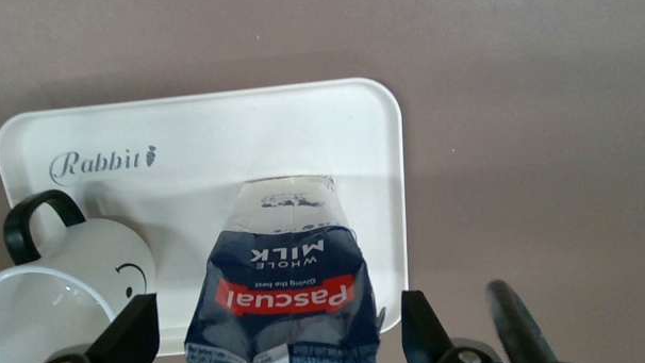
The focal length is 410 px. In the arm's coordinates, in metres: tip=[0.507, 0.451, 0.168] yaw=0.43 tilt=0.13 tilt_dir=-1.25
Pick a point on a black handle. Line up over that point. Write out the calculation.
Black handle: pixel (19, 242)
Where the gripper would land: (279, 298)
Offset right in the image: about -0.172 m
Offset up in the image: about -0.022 m (as if seen from straight overhead; perspective puts the point's pixel above the landing spot)
Image right, in the arm's axes = (cos(yaw), sin(yaw)) = (cos(0.43), sin(0.43)) = (0.909, 0.417)
Image up, in the arm's axes = (-sin(yaw), cos(yaw)) = (-0.417, 0.909)
Move = offset right * image right + offset up * image up = -0.172 * (0.909, 0.417) + (-0.022) * (-0.417, 0.909) = (-0.147, -0.092) m
Goal = tip + move = (0.507, 0.451) + (-0.147, -0.092) = (0.360, 0.359) m
Distance to move = sqrt((-0.147)^2 + (-0.092)^2) = 0.173 m
Lined up to begin with (within 0.02 m)? 0.173 >= 0.02, so no
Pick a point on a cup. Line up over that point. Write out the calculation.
Cup: pixel (47, 306)
Where the gripper would land: (279, 298)
Offset right in the image: about -0.186 m
Offset up in the image: about -0.091 m
Image right, in the arm's axes = (cos(yaw), sin(yaw)) = (cos(0.43), sin(0.43)) = (0.909, 0.417)
Image up, in the arm's axes = (-sin(yaw), cos(yaw)) = (-0.417, 0.909)
Move = offset right * image right + offset up * image up = -0.186 * (0.909, 0.417) + (-0.091) * (-0.417, 0.909) = (-0.131, -0.160) m
Goal = tip + move = (0.507, 0.451) + (-0.131, -0.160) = (0.376, 0.291) m
Distance to move = sqrt((-0.131)^2 + (-0.160)^2) = 0.207 m
Lined up to begin with (within 0.02 m)? 0.207 >= 0.02, so no
